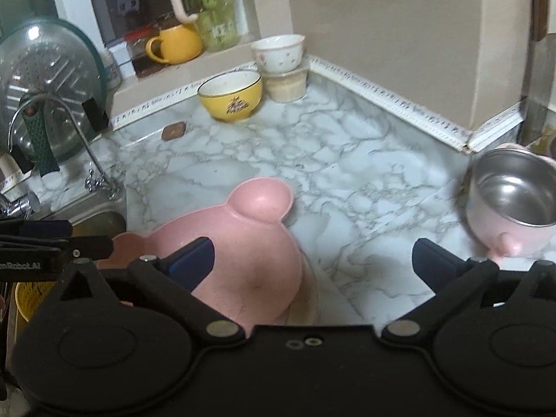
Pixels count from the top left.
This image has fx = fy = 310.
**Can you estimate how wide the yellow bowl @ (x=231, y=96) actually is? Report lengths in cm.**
roughly 12.2 centimeters

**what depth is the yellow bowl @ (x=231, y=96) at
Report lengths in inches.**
roughly 20.9 inches

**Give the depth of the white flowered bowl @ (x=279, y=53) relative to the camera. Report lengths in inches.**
roughly 21.9 inches

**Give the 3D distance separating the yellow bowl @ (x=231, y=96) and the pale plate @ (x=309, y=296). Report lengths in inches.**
roughly 15.4 inches

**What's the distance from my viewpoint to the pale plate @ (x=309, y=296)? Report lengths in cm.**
roughly 26.0 centimeters

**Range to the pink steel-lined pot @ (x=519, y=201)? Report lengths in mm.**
roughly 312 millimeters

